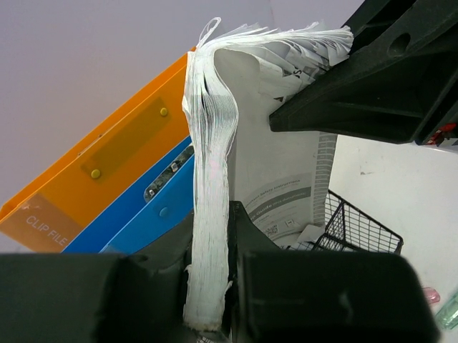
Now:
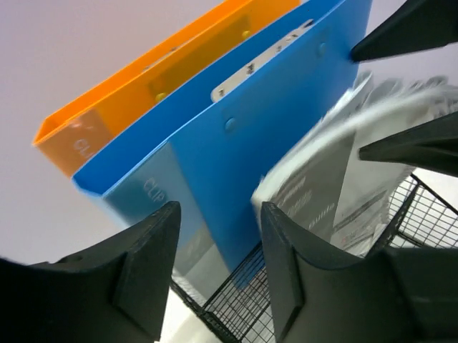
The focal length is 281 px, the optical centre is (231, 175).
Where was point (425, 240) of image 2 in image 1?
[376, 248]
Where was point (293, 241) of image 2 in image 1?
on the gripper
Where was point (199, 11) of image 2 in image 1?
[146, 79]
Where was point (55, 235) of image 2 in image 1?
hidden
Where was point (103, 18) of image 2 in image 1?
[61, 102]
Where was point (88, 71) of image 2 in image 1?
[53, 145]
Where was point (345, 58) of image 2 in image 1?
moved
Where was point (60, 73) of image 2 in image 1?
[29, 151]
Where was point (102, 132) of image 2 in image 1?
[48, 208]
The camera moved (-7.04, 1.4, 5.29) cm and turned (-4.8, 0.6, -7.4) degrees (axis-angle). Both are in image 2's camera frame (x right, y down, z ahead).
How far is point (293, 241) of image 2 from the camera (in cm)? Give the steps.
In image 1: it moves with the camera, so can't triangulate
Depth ≈ 8.9 cm
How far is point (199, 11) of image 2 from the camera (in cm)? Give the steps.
In image 1: (146, 79)
Lens distortion: small
Corrected for the turn = (146, 79) rotated by (4.8, -0.6, 7.4) degrees = (155, 41)
Disparity in x = 155 - 199 = -44 px
Pixels from centre = 155 - 231 = -76 px
Depth = (focal length * move right - pixels from centre * move ahead) / disparity = (281 * (-7.04) - (-76) * 5.29) / (-44) = (-1978.24 - (-402.04)) / (-44) = -1576.2 / (-44) = 35.8 cm
